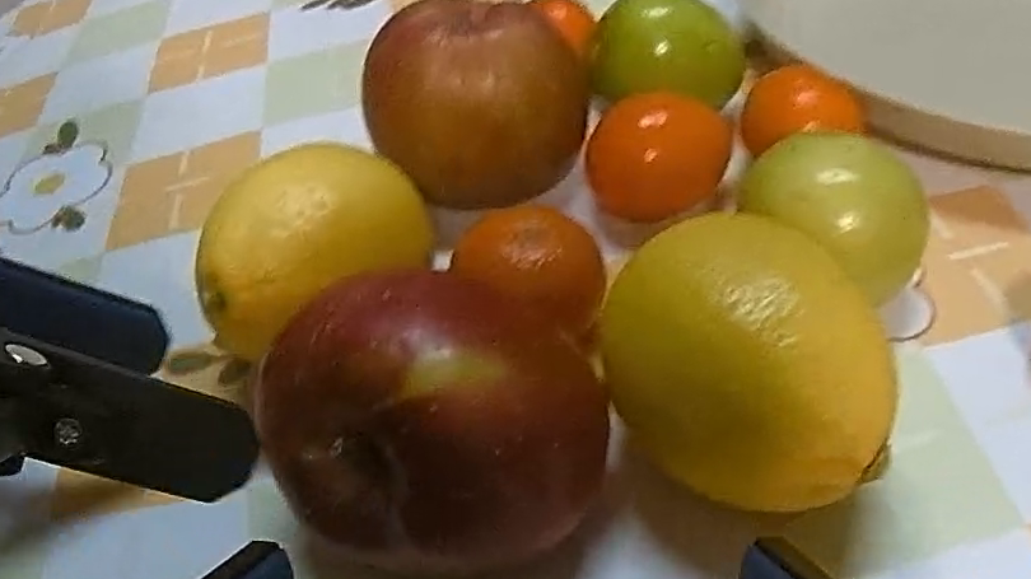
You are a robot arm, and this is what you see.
(1) If the lemon seen at 751,364 slid sideways at a constant speed, which way, left or right, would get it out of the photo later?
A) left B) right
Solution: A) left
(2) If y grows downward from the top of the photo, does the lemon seen at 751,364 have a bigger y than the green apple seen at 850,192?
A) no B) yes
Solution: B) yes
(3) Someone directly in front of the camera, looking back at it, wants to face the lemon seen at 751,364. Should they turn right or left?
A) right B) left
Solution: B) left
